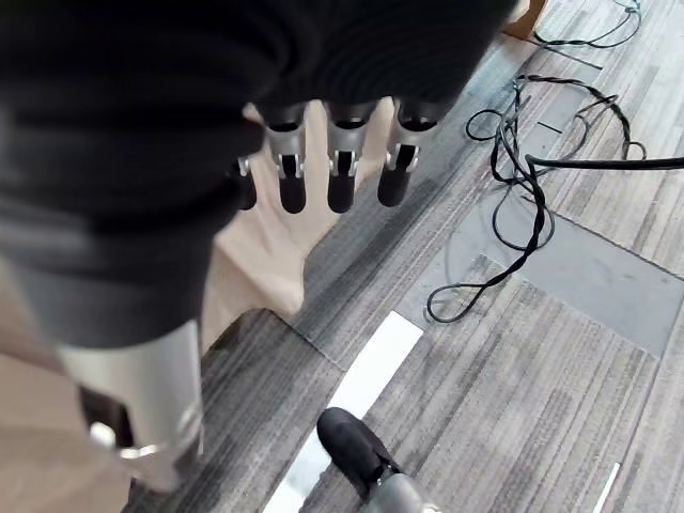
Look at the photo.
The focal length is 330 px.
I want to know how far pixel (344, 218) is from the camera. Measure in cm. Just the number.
71.6
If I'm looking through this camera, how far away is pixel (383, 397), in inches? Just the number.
23.5
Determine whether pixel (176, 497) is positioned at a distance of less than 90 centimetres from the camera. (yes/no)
Yes.
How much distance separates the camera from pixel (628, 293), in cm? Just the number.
65.5
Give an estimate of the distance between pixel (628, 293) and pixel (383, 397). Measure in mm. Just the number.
524
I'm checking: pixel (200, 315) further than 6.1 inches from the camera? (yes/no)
No.
